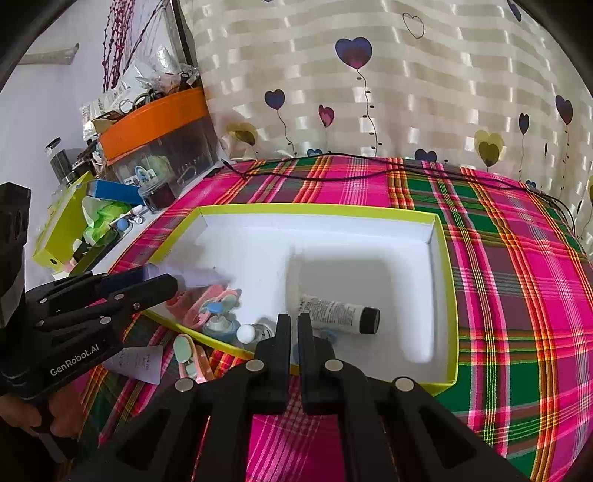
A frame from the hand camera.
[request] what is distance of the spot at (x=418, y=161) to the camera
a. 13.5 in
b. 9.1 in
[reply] a
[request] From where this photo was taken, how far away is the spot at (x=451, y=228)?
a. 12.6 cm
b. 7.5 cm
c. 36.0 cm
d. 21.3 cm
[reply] d
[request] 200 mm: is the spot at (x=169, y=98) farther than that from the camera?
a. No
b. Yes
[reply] b
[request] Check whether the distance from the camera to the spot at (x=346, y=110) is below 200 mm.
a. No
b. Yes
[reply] a
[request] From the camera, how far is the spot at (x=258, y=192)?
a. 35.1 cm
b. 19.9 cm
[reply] a
